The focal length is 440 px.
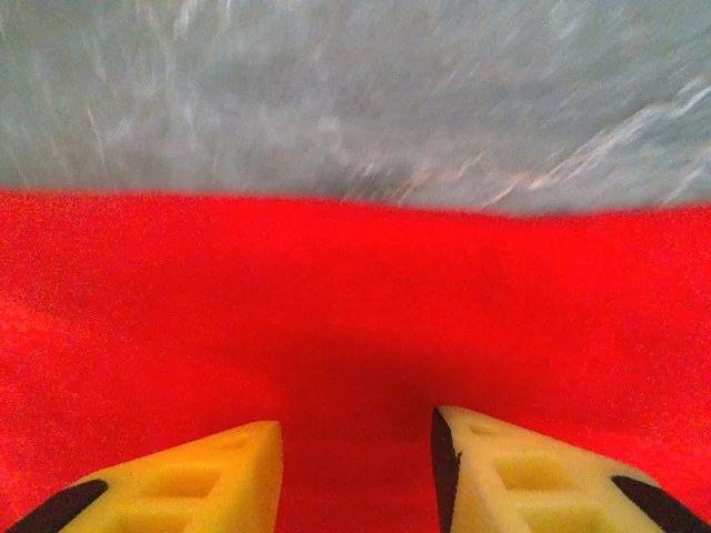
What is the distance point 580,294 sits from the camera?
10.0cm

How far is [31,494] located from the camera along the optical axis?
107mm

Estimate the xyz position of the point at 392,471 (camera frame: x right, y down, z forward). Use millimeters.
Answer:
(11, 51, 109)

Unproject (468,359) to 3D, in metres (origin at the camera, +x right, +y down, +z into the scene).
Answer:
(0.028, 0.021, 0.102)

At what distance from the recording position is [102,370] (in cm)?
10.2

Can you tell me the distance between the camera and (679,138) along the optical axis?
0.315 ft

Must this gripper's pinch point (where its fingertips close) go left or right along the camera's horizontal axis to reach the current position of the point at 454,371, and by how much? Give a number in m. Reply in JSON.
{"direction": "right", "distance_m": 0.023}

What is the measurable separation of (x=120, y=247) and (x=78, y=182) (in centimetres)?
1.7

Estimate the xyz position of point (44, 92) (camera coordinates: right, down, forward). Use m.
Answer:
(-0.066, -0.038, 0.093)

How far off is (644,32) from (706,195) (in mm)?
39

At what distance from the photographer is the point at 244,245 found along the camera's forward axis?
9.9 centimetres

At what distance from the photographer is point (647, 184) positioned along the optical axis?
0.097 m

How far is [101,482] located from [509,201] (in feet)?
0.304

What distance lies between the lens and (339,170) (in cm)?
9.6

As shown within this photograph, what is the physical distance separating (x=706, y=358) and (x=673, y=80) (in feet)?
0.209

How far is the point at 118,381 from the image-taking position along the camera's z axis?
103 mm

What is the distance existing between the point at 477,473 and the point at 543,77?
0.081m

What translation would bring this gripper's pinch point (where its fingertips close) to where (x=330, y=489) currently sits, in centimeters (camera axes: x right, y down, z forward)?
(-0.6, 2.2, 1.7)

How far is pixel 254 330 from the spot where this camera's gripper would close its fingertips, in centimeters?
3.2

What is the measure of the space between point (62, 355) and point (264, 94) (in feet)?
0.248

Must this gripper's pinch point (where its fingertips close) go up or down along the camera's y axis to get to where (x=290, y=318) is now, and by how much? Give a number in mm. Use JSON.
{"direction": "up", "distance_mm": 23}

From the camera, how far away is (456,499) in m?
0.073
